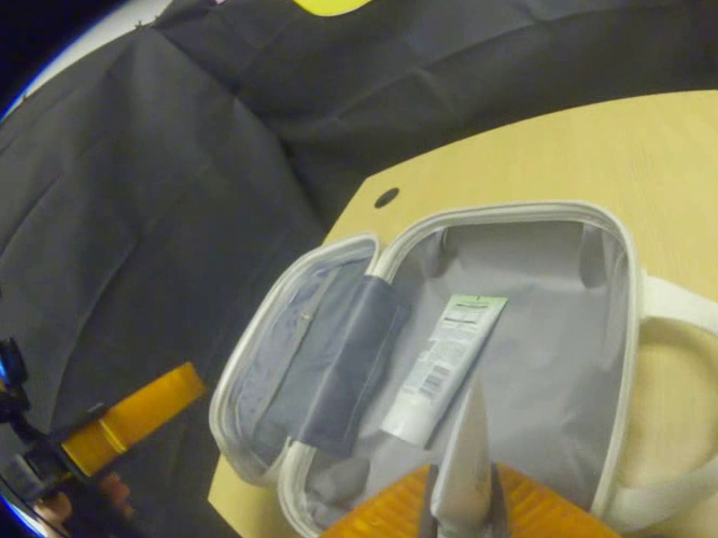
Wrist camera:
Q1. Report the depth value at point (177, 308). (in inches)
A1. 46.2

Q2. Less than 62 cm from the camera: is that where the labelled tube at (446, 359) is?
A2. yes

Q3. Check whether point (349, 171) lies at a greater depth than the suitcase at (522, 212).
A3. yes

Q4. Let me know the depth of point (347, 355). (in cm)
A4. 28.9

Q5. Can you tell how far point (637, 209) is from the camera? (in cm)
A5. 25.5

